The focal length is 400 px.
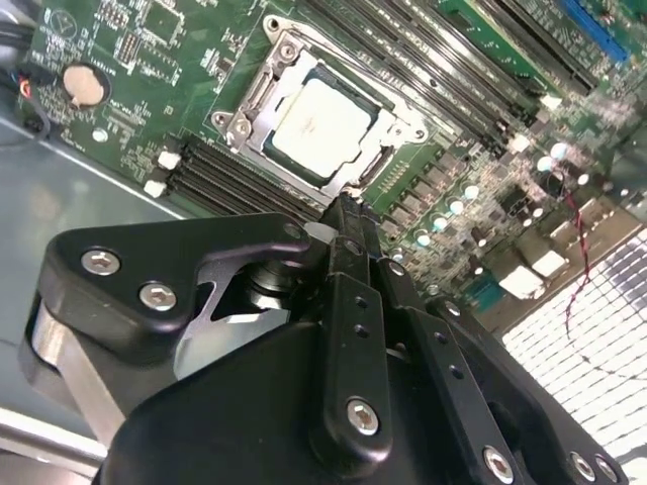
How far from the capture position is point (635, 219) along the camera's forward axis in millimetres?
212

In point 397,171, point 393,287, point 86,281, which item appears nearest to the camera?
point 86,281

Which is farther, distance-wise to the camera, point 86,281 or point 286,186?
point 286,186

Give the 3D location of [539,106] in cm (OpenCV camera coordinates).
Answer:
(11.2, -6.9, 20.5)

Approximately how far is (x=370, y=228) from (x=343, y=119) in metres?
0.09

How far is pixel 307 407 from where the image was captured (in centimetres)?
6.7

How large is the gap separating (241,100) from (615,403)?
23.1 centimetres

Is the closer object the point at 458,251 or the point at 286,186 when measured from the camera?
the point at 286,186

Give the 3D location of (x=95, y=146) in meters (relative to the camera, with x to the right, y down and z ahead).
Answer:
(-0.129, -0.054, 0.227)

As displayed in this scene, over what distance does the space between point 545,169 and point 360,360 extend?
0.646ft

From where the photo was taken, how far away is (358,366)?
0.07 meters

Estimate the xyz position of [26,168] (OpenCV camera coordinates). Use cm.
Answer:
(-14.9, -3.7, 20.1)

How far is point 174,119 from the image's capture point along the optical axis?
0.22m

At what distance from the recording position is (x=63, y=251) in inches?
2.66

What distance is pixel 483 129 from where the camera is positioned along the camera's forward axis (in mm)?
215

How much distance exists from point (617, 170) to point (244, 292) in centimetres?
22.7

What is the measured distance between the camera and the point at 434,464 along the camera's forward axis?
67 millimetres

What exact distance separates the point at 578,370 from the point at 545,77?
0.15 meters

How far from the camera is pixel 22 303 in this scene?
0.488 ft

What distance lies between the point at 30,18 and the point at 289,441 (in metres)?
0.25

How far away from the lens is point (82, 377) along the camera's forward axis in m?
0.07

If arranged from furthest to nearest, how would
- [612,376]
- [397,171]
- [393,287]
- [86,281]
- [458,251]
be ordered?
[458,251]
[397,171]
[612,376]
[393,287]
[86,281]

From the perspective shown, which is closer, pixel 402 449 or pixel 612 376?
pixel 402 449
